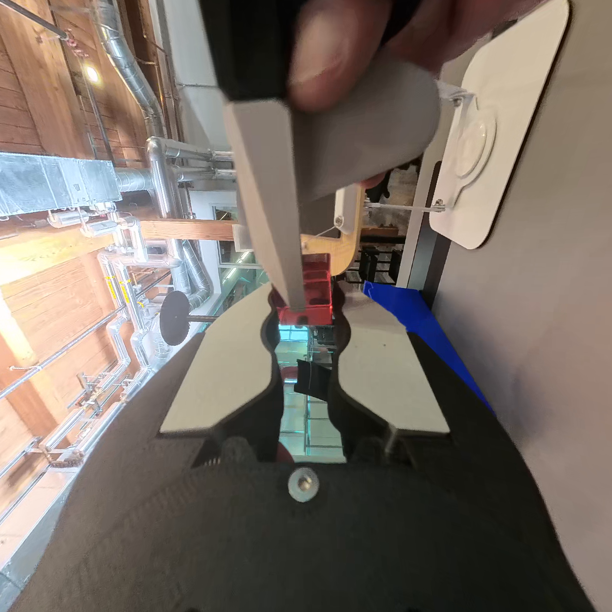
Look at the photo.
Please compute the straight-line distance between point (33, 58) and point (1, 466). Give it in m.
It comes to 3.407m.
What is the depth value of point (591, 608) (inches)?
It's 1.5in away.
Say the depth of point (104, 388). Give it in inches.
105.6in, roughly.
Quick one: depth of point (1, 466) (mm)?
Estimated at 2179mm.
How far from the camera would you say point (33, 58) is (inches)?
Around 82.7in.
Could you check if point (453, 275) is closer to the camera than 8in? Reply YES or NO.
NO
